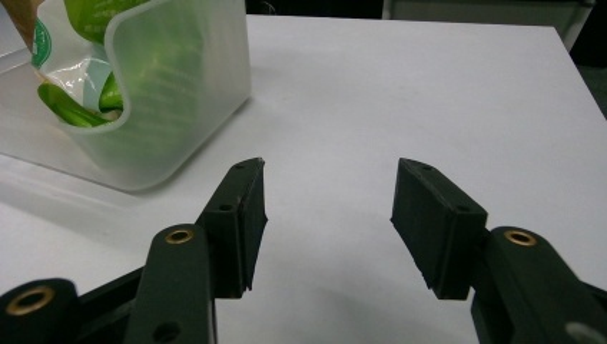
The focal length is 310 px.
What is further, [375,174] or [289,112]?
[289,112]

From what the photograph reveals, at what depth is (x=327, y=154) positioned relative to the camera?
0.20m

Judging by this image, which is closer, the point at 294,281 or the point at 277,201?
the point at 294,281

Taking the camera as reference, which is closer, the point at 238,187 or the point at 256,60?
the point at 238,187

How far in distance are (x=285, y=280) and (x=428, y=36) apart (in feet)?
0.99

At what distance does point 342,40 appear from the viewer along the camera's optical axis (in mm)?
333

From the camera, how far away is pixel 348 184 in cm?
17.5

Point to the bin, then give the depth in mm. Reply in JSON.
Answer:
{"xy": [165, 92], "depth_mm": 158}

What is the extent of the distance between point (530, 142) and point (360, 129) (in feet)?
0.34

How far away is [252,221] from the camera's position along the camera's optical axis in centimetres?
8.6

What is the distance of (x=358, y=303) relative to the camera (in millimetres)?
126

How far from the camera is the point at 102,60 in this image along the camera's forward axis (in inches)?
5.70

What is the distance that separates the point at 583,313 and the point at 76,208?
0.21 m

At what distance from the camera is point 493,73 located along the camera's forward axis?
0.26 m

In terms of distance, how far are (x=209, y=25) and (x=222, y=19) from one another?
0.040ft

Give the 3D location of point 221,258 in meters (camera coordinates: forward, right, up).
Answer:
(0.075, -0.020, -0.021)

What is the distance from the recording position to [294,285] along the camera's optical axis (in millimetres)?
133

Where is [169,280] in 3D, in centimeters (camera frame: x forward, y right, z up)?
(5.7, -2.5, -2.0)
